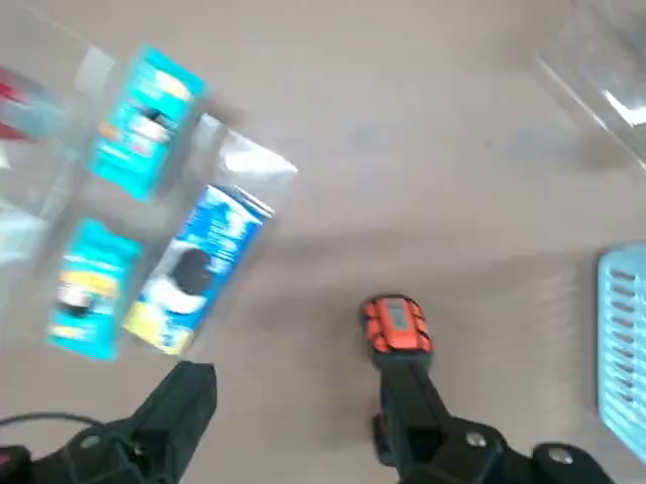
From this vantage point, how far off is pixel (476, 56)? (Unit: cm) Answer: 46.0cm
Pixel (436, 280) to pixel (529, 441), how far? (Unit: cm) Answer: 27.7cm
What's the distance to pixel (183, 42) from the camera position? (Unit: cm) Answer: 44.3cm
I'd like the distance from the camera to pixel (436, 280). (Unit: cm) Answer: 50.1cm
